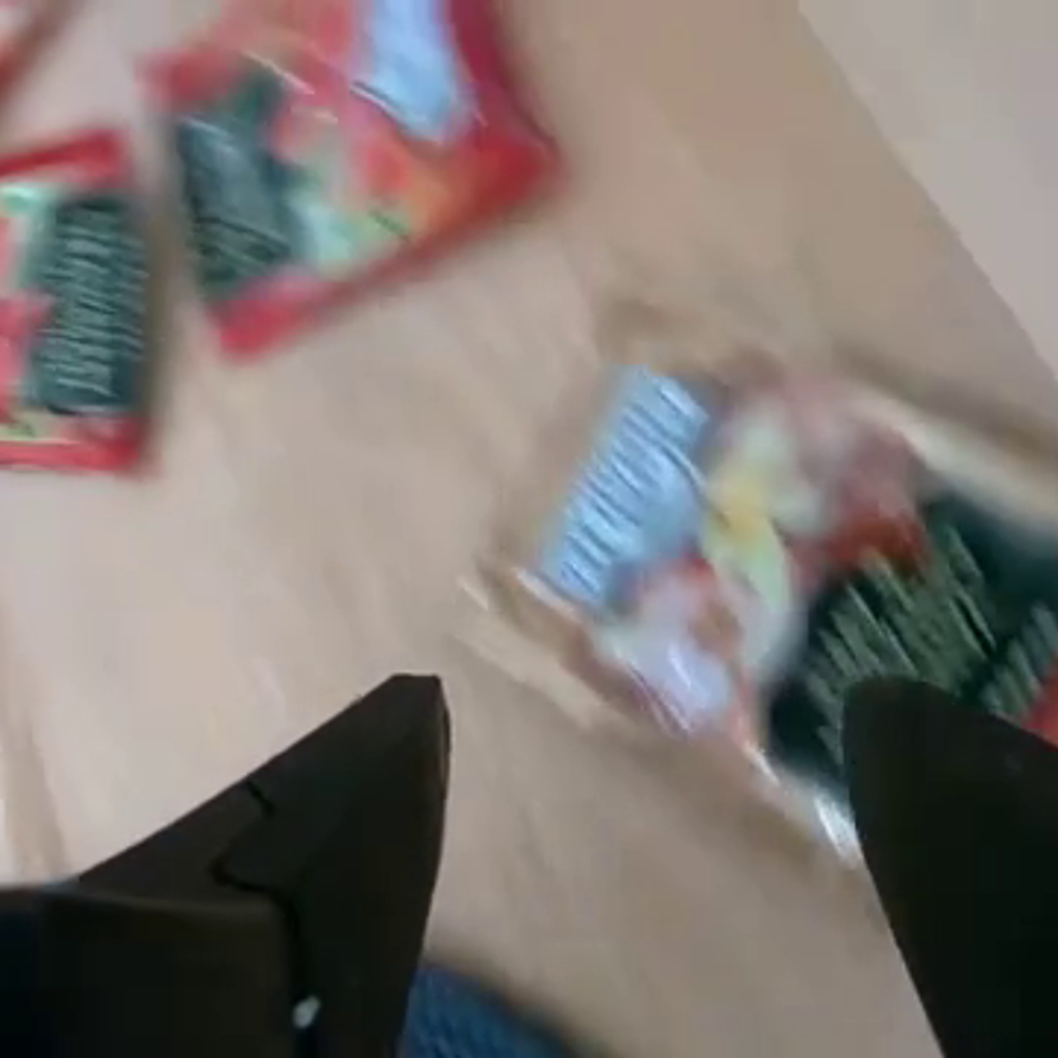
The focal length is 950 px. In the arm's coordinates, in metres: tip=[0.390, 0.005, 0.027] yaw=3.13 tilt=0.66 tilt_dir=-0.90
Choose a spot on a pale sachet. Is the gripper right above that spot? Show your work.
Pale sachet: at (786, 601)
Going straight down, the gripper lands at: (712, 689)
Offset right in the picture: about 0.011 m
Offset up in the picture: about 0.011 m
Picture right, in the arm's axes = (cos(yaw), sin(yaw)) = (cos(3.13), sin(3.13)) = (-1.000, 0.012)
Picture up, in the arm's axes = (-sin(yaw), cos(yaw)) = (-0.012, -1.000)
Move = offset right * picture right + offset up * picture up = 0.011 * (-1.000, 0.012) + 0.011 * (-0.012, -1.000) = (-0.011, -0.011) m
Goal = tip + move = (0.390, 0.005) + (-0.011, -0.011) = (0.379, -0.006) m
Distance to move = sqrt((-0.011)^2 + (-0.011)^2) = 0.016 m
Lined up (within 0.02 m)? 0.016 < 0.02, so yes
